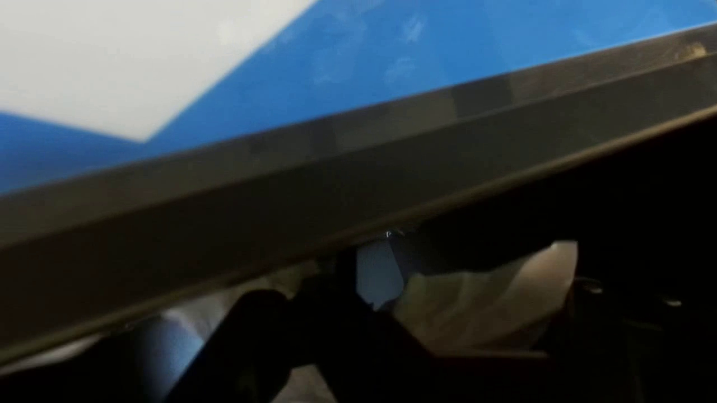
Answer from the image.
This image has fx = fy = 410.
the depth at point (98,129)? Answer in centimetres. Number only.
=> 6.8
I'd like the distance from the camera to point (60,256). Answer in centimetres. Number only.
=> 6.3
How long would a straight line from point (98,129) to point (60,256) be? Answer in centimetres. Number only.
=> 2.1
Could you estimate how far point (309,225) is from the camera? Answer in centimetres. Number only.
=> 7.4
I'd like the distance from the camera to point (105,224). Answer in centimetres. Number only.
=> 6.5
